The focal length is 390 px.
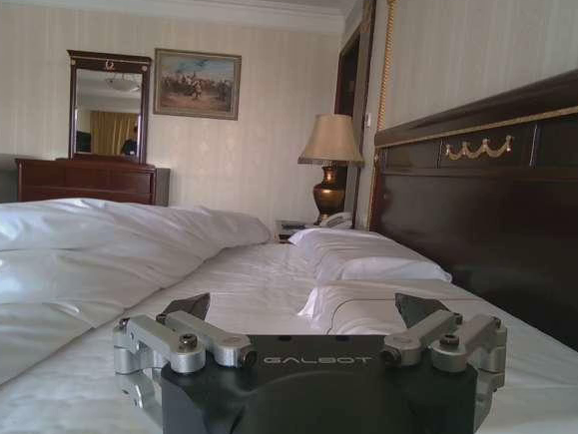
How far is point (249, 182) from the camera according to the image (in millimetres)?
3854

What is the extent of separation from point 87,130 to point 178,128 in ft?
2.777

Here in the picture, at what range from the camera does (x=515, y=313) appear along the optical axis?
3.169 feet

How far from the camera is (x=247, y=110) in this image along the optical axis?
3765mm

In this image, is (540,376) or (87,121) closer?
(540,376)

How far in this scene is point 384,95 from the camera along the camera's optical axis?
225.7 centimetres

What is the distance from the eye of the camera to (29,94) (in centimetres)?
359.9

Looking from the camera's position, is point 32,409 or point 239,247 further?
point 239,247

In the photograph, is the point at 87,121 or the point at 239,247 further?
the point at 87,121

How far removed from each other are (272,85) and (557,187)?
127.47 inches

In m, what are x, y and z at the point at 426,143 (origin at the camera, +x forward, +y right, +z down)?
(1.511, 0.532, -0.287)

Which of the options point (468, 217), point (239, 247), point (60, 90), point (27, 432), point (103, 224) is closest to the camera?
point (27, 432)

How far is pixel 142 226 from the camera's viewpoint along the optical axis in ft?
3.220

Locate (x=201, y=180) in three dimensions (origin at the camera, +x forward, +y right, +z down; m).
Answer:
(3.818, -0.860, -0.363)

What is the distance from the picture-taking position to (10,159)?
319.6 centimetres

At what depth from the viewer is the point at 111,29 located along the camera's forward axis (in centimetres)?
358.3

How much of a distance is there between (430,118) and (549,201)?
665mm

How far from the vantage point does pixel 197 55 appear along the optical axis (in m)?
3.658

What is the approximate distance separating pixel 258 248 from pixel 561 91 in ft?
4.296

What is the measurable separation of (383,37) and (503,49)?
1.335 m

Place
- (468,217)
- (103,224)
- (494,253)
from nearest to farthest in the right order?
(103,224), (494,253), (468,217)

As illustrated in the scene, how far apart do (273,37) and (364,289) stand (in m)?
3.362

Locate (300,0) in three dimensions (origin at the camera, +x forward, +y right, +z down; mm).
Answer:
(3559, 110, -2002)
